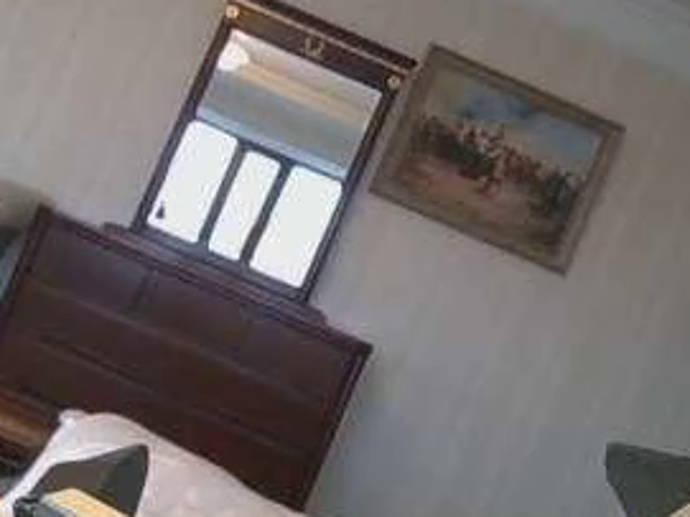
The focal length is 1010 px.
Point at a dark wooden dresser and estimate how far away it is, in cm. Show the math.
Pixel: (108, 324)
Opposite edges: (8, 289), (335, 424)
Span in the image = √((335 − 8)² + (424 − 289)²) = 354 px
Physical span ≈ 113.3 cm
Distance = focal length × physical span ÷ span in the image = 1010 × 113.3 ÷ 354 = 323.3 cm
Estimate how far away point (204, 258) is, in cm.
369.0
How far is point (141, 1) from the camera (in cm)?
372.3
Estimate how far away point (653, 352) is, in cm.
380.5
